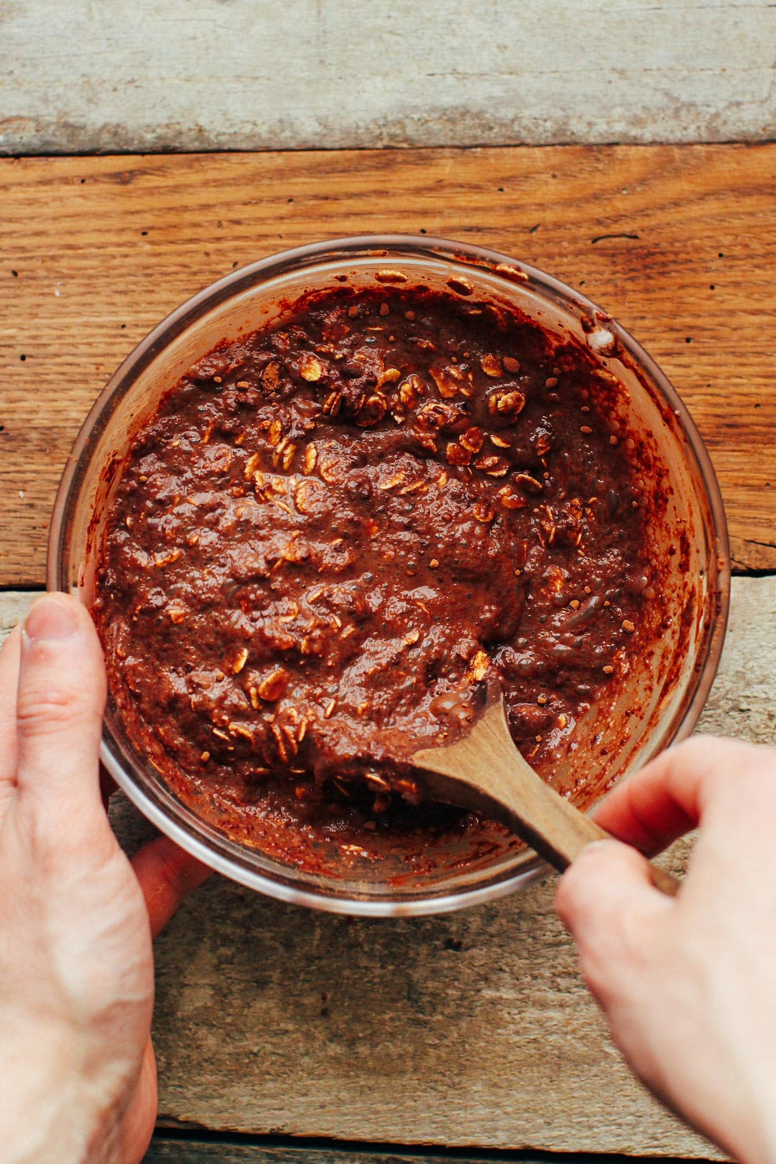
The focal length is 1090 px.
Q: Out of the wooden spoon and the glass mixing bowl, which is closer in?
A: The wooden spoon
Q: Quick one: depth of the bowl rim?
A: 0.378 m
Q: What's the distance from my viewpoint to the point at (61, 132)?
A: 0.425 m
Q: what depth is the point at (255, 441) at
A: 0.382 m
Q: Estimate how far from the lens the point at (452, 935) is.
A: 0.419 m
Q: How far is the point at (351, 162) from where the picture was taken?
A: 0.420 m
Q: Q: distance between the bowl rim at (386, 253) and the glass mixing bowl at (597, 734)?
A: 0.185 m
